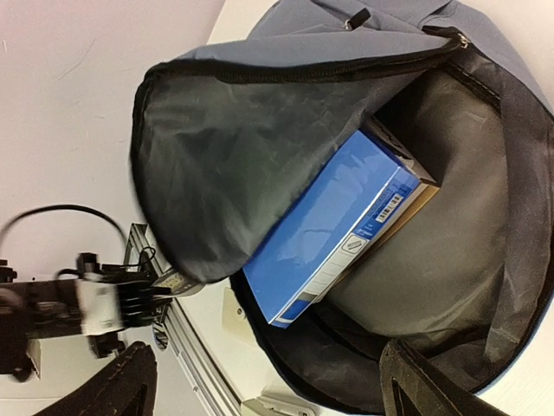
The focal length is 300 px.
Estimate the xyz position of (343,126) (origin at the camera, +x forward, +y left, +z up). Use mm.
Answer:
(186, -47, 53)

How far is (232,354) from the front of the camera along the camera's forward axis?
16.64 inches

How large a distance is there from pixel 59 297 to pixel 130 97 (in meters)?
0.529

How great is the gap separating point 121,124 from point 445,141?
0.654 metres

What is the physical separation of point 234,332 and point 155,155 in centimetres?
27.4

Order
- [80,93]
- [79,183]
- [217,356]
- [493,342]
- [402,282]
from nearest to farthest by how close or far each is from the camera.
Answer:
[493,342] < [402,282] < [217,356] < [80,93] < [79,183]

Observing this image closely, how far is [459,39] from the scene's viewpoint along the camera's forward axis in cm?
15.1

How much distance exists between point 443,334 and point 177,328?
0.501 meters

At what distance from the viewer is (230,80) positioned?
176 mm

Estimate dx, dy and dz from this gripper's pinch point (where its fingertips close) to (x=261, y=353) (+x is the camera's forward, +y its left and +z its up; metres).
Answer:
(0.281, 0.014, -0.146)

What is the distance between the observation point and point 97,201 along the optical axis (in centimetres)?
66.7

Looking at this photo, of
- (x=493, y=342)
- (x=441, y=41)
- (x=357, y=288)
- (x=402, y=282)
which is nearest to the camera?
(x=493, y=342)

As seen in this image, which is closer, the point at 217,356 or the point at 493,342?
the point at 493,342

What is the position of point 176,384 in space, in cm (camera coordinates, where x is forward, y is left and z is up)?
(54.2, 20.2, -37.6)

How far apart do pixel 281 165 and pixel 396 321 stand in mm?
161

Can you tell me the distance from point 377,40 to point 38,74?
649mm

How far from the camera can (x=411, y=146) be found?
0.237 metres

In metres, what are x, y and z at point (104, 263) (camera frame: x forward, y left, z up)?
(0.683, 0.431, -0.143)

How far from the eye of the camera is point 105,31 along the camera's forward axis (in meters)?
0.494

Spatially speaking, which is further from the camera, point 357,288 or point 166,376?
point 166,376

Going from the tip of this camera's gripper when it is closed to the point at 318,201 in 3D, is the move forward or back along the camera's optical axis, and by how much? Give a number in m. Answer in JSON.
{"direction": "forward", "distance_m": 0.107}

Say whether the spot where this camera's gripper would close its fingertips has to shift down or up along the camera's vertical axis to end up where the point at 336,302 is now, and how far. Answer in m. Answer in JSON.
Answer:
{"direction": "down", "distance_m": 0.044}

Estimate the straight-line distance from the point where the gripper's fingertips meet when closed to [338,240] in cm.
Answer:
10.6

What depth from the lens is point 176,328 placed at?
0.550 meters

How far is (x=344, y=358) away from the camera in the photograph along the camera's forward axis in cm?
22.3

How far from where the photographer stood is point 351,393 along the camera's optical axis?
0.186 meters

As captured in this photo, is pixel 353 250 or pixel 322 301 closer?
pixel 353 250
